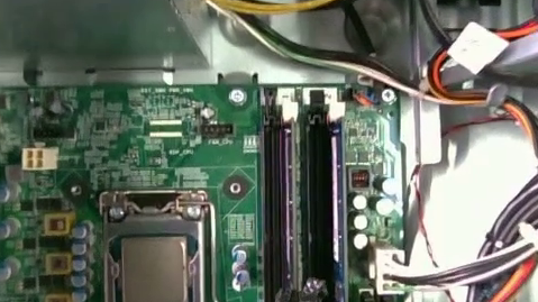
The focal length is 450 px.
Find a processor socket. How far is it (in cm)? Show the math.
Position in the image: (154, 270)
Edge pixels: (120, 275), (188, 275)
Span in pixels = 188 − 120 = 68 px
True span ≈ 3.1 cm
Depth = focal length × true span ÷ span in pixels = 450 × 3.1 ÷ 68 = 20.5 cm
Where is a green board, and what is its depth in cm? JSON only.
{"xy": [193, 163], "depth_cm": 21.2}
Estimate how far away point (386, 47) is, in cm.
22.8
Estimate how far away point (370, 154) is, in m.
0.21
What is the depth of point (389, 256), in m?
0.19
